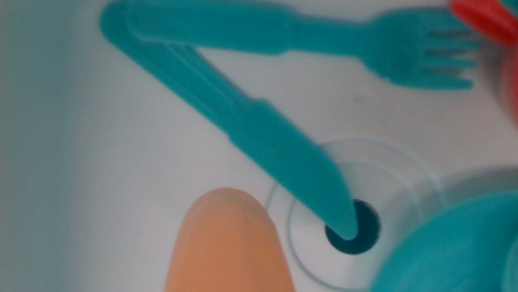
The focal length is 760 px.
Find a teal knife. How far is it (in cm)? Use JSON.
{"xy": [233, 115], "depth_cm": 24.6}
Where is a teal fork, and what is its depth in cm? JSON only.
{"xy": [333, 39], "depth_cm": 24.2}
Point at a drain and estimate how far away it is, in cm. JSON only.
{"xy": [361, 241], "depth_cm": 25.2}
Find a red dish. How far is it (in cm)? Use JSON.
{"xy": [490, 27], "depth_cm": 21.8}
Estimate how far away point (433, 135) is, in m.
0.245
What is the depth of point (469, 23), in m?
0.225
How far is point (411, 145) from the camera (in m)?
0.246
